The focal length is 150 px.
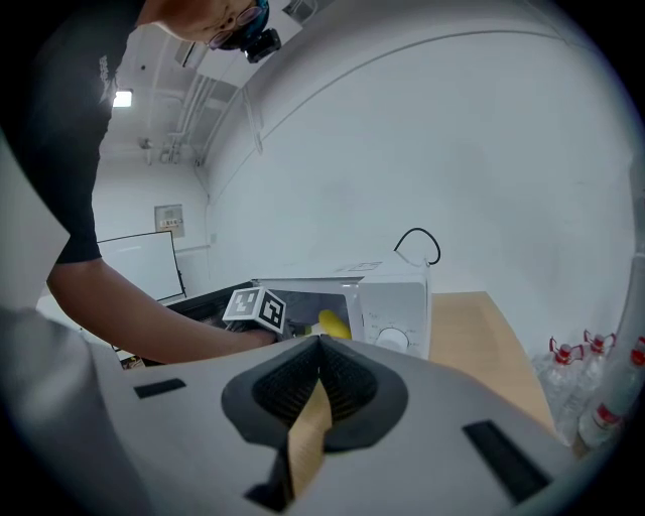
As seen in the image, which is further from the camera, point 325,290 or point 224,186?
point 224,186

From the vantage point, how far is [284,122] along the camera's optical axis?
857 millimetres

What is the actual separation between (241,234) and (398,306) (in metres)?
1.564

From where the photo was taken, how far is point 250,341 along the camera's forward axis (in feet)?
0.648

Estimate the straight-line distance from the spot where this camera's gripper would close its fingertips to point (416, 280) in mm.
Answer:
115

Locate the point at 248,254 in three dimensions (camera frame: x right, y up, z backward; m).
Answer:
(-0.712, 0.038, -1.387)

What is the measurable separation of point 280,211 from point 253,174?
50.1 cm

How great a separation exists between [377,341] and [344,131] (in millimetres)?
905

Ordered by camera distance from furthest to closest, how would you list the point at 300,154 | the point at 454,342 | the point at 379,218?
1. the point at 300,154
2. the point at 379,218
3. the point at 454,342

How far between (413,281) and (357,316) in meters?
0.109

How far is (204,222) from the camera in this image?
75.07 inches

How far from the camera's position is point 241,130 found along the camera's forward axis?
1.175 meters

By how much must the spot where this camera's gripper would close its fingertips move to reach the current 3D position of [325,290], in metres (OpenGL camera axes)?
(0.012, -0.001, -0.144)

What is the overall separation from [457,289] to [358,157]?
74.8 centimetres

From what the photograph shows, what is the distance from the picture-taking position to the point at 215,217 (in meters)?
1.806

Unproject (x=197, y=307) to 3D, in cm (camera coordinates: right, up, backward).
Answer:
(-28.9, -11.4, -28.4)

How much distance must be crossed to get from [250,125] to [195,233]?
5.435 ft

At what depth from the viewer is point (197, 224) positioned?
183.0 cm

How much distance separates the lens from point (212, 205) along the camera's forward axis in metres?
1.834

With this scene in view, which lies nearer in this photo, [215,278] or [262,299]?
[262,299]

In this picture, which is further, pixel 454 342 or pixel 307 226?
pixel 307 226

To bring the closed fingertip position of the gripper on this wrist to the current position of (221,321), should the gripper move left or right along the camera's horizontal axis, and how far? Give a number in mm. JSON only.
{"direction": "left", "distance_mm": 243}

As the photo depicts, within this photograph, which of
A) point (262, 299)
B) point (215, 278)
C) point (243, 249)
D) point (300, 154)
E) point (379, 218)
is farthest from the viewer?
point (215, 278)

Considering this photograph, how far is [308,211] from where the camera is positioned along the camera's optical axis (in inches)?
34.63

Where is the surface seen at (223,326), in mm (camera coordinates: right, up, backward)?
(-246, -168, -322)

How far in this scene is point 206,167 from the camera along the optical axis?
1839 mm

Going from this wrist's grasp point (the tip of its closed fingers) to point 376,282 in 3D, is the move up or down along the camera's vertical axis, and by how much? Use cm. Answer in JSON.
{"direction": "up", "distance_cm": 2.6}
